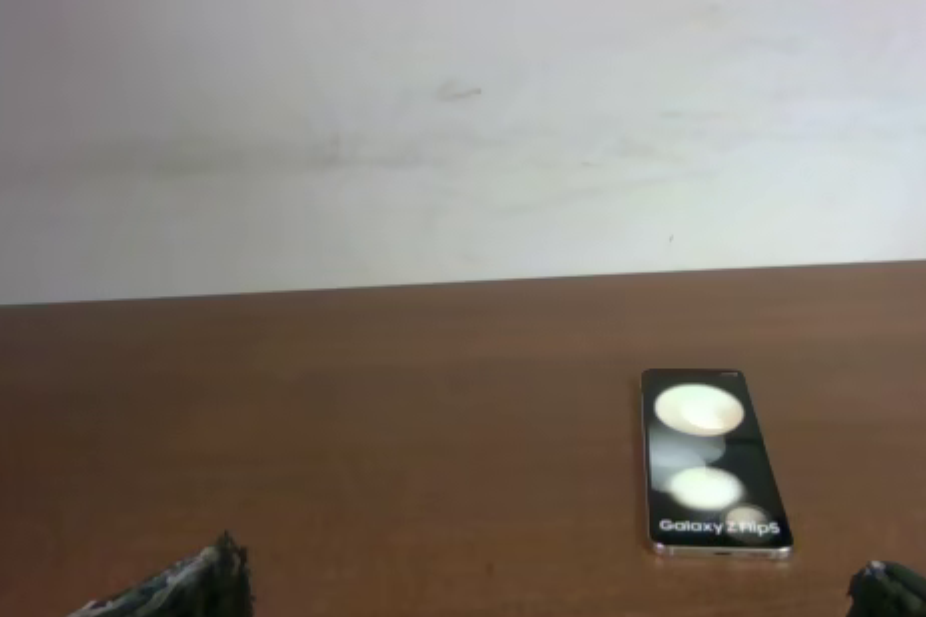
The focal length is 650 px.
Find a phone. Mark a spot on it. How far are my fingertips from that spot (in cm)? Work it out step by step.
Where the fingertips would meet: at (555, 591), depth ≈ 9.5 cm
Phone: at (714, 507), depth ≈ 34.3 cm
Forward = object depth − fingertip depth = 34.3 − 9.5 = 24.8 cm
Right of the fingertips ≈ 8.1 cm
Down from the fingertips ≈ 4.3 cm
Straight-line distance = √(forward² + right² + down²) = √(24.8² + 8.1² + 4.3²) = 26.4 cm
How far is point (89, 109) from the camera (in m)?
0.531
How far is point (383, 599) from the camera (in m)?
0.304
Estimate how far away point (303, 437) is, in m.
0.417
